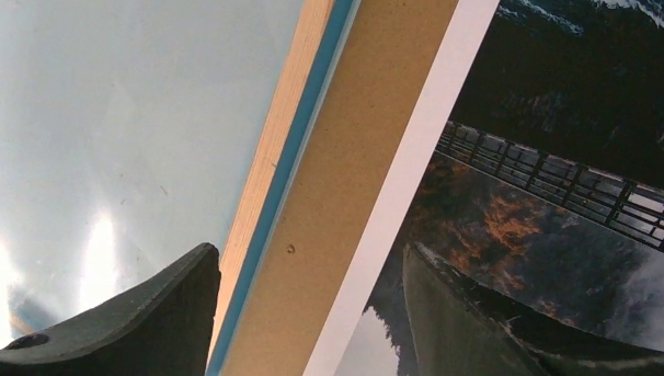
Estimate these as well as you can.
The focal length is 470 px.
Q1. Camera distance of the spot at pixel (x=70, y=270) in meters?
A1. approx. 0.342 m

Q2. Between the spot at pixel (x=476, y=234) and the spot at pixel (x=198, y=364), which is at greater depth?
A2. the spot at pixel (x=476, y=234)

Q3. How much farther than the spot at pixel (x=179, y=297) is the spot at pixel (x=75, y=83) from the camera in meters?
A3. approx. 0.210 m

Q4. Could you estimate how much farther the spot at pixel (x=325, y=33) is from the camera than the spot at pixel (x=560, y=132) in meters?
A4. approx. 0.032 m

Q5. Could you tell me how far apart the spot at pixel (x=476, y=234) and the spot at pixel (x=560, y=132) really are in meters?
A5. approx. 0.057 m

